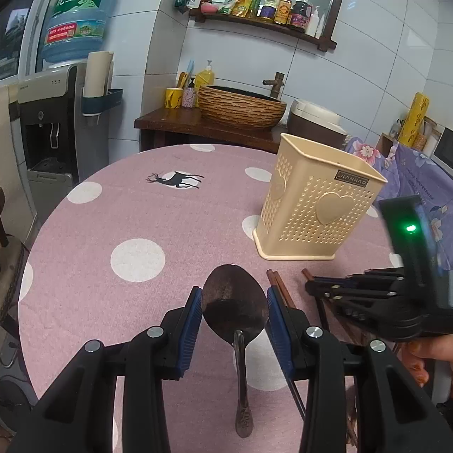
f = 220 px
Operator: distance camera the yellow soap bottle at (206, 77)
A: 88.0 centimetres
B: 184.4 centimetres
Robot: A
